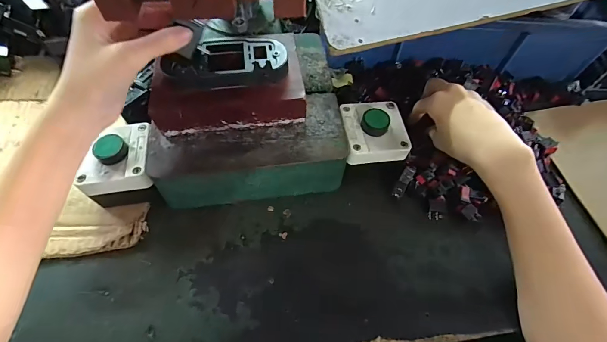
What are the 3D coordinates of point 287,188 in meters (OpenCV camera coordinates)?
(-0.017, 0.019, 0.356)

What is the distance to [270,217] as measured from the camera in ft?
1.16

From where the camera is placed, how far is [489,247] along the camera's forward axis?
31.8cm

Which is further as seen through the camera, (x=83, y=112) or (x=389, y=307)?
(x=389, y=307)

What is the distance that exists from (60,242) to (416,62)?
0.46 m

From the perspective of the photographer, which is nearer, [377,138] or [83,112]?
[83,112]

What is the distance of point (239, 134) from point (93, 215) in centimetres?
17.8

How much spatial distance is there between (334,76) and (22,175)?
357 millimetres

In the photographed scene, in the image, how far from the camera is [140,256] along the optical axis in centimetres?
32.8

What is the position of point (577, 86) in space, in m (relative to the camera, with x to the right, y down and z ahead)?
(0.373, -0.115, 0.445)

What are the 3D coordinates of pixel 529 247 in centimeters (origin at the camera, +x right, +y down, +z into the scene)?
(19.4, 6.5, 28.0)

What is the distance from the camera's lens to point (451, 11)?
1.110ft

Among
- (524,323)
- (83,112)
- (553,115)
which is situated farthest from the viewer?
(553,115)

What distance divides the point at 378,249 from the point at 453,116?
151 mm

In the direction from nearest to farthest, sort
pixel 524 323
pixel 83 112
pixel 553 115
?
pixel 83 112 < pixel 524 323 < pixel 553 115

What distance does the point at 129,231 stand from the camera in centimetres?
33.3

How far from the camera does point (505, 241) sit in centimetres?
31.1

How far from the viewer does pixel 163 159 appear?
0.31m

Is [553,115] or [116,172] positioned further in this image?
[553,115]

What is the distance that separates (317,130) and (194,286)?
0.636 feet

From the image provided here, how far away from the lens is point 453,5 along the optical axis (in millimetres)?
342

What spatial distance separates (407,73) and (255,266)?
0.31 meters

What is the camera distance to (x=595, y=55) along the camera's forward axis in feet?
1.33
